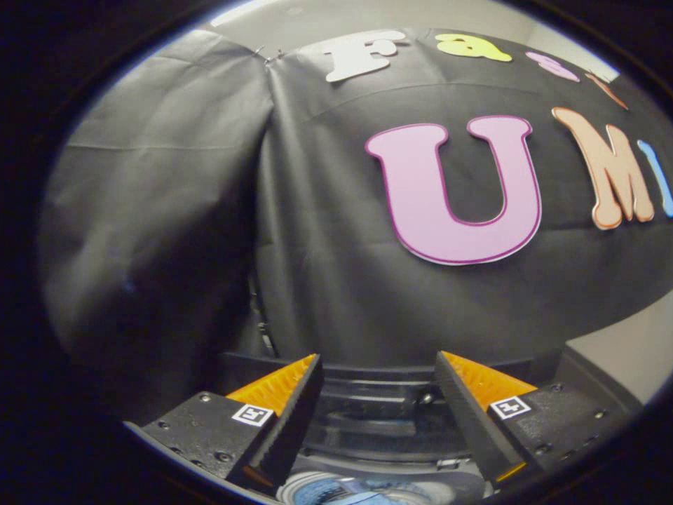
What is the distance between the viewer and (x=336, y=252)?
16.13 inches

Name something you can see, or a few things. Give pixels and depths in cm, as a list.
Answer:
- black cloth wall (319, 280): 41.1 cm

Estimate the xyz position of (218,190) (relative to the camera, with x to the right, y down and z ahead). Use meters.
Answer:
(-0.213, -0.124, 0.355)

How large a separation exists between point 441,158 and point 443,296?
0.272m

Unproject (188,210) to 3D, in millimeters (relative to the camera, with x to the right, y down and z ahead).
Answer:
(-243, -79, 310)

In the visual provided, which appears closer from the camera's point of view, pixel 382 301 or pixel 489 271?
pixel 489 271

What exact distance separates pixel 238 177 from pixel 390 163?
280 millimetres

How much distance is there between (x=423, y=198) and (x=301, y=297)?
287 millimetres

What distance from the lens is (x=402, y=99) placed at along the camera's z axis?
1.140ft

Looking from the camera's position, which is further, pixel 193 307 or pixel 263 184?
pixel 263 184

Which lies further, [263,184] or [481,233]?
[263,184]

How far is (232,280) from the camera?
38.2 cm

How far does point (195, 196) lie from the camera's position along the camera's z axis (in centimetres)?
32.1

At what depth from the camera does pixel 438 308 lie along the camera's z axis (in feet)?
1.146

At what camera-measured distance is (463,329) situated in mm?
330

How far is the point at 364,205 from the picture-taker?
15.62 inches

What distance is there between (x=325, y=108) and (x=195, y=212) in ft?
1.206

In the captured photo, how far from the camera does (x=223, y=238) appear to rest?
368mm
